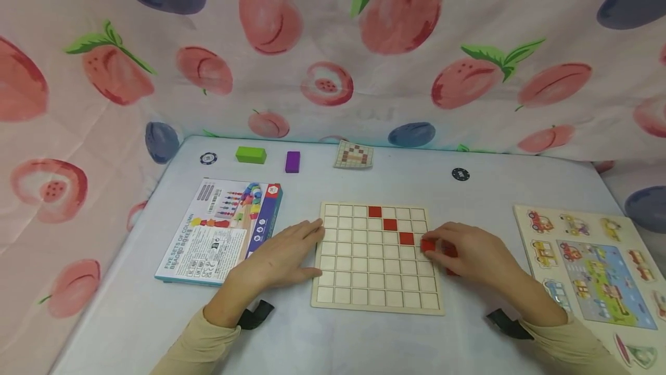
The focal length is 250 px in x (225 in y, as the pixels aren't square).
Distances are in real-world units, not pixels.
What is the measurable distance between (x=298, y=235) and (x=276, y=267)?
78mm

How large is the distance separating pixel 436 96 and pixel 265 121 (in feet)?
1.158

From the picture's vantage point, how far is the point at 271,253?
1.209ft

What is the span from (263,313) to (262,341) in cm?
5.3

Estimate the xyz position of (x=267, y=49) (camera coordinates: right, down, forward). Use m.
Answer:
(-0.100, -0.239, 0.388)

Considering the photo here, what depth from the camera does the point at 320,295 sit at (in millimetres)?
427

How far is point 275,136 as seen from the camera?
606mm

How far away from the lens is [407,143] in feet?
1.947

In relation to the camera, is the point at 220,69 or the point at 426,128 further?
the point at 426,128

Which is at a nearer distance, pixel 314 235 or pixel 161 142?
pixel 314 235

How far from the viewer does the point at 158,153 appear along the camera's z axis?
0.544 meters

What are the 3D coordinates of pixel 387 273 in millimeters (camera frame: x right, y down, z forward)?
(100, 169, 449)

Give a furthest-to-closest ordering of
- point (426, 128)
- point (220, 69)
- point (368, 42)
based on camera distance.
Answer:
point (426, 128) → point (220, 69) → point (368, 42)

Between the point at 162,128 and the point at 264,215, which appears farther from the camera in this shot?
the point at 162,128

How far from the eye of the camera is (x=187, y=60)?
0.437m

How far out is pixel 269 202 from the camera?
492mm

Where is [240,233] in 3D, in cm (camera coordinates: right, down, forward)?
(-16.7, 9.2, 45.7)

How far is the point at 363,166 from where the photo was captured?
586 mm

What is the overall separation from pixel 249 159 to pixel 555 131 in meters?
0.671

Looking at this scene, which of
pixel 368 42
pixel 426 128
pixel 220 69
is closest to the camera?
pixel 368 42

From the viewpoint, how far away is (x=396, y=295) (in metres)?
0.428

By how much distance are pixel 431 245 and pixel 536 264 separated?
0.629 feet

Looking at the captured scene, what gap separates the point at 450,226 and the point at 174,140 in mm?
633
